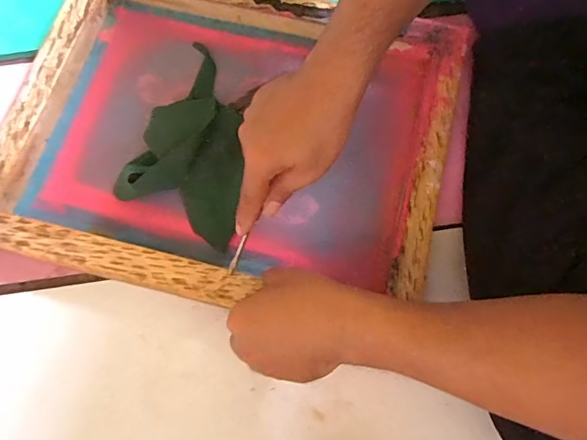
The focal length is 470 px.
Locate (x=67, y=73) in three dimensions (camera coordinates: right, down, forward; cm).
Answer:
(-25.8, -16.7, 53.3)

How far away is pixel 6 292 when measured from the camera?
484 millimetres

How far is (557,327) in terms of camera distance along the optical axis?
0.301 metres

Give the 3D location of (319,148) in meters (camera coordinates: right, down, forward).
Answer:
(0.021, -0.057, 0.374)

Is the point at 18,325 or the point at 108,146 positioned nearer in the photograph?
the point at 18,325

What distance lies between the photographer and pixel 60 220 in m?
0.509

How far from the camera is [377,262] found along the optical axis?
474 mm

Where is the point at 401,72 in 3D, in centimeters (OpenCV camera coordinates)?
(12.9, -17.6, 55.0)

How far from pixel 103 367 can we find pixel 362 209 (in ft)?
1.024

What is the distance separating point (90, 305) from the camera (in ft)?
1.591

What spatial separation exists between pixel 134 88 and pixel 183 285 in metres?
0.244

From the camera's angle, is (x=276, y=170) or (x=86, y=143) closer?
(x=276, y=170)

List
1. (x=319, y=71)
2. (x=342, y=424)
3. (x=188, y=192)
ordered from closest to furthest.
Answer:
1. (x=319, y=71)
2. (x=342, y=424)
3. (x=188, y=192)

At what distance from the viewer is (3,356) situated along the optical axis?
1.554ft

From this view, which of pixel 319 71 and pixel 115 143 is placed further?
pixel 115 143

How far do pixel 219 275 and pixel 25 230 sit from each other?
7.87 inches

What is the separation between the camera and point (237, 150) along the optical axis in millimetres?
508

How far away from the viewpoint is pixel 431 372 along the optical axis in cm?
32.4

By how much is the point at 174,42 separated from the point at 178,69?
3.3 centimetres

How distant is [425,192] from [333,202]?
9.9cm

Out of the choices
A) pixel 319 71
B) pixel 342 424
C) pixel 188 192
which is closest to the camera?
pixel 319 71

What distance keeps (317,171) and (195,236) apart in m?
0.176

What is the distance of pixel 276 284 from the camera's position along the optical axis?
38.6cm
